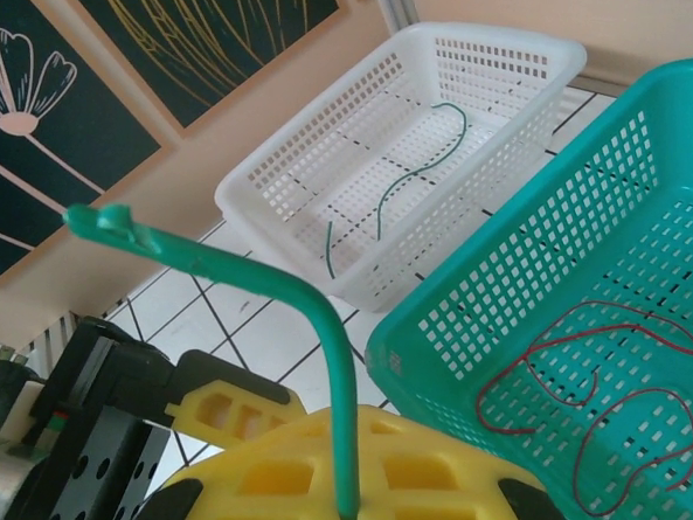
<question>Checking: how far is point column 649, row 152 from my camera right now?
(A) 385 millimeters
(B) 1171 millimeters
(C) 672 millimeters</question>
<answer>A</answer>
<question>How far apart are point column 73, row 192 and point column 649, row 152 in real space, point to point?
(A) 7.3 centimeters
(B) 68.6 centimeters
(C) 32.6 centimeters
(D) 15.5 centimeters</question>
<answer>B</answer>
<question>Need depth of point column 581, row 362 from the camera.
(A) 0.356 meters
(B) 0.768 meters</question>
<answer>A</answer>
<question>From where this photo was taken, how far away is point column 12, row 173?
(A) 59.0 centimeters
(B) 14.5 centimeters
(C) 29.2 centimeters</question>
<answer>A</answer>
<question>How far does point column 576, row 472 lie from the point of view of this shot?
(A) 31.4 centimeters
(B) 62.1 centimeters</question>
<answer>A</answer>
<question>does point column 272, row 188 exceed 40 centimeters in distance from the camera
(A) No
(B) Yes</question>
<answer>B</answer>
